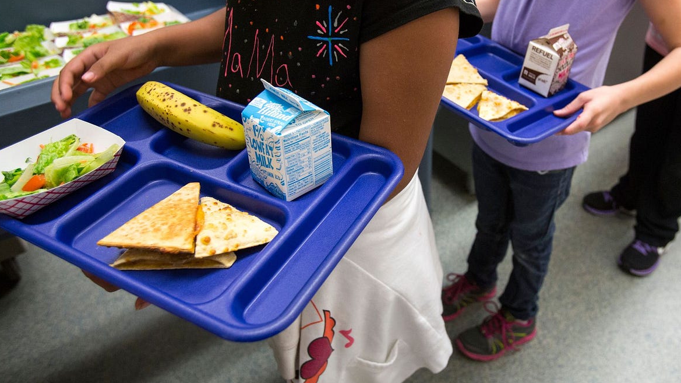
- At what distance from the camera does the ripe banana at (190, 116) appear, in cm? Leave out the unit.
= 65.9
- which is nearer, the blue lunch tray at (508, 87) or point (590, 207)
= blue lunch tray at (508, 87)
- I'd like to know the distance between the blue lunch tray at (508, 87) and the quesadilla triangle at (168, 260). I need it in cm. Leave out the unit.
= 56.9
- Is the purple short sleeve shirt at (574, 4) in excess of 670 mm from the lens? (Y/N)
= Y
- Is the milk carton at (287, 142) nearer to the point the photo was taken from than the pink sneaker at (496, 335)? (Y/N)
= Y
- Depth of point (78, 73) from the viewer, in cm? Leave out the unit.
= 75.1
